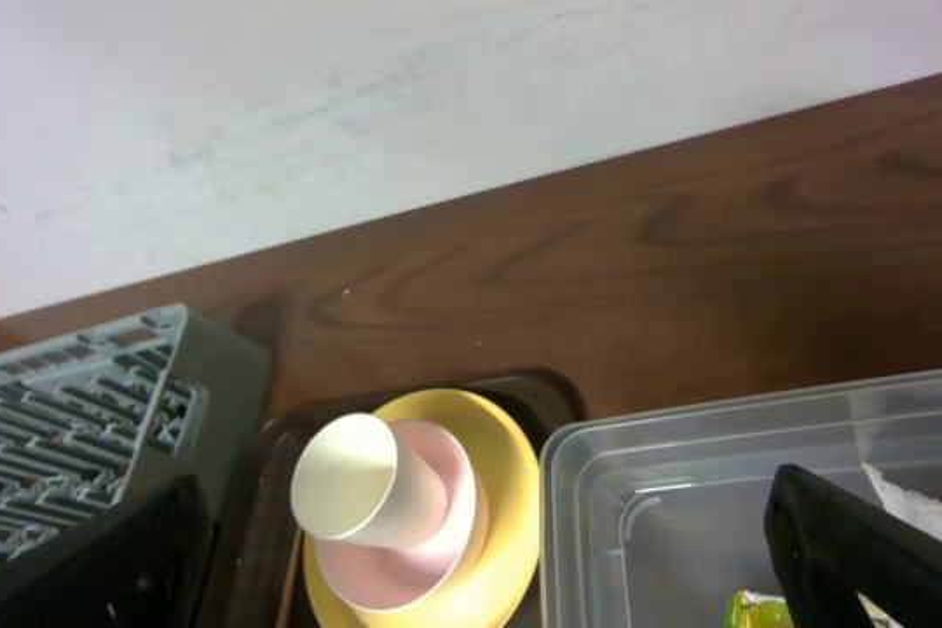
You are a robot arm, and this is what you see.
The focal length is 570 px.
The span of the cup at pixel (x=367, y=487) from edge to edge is 4 in.
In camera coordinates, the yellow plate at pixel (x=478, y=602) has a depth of 13 in.
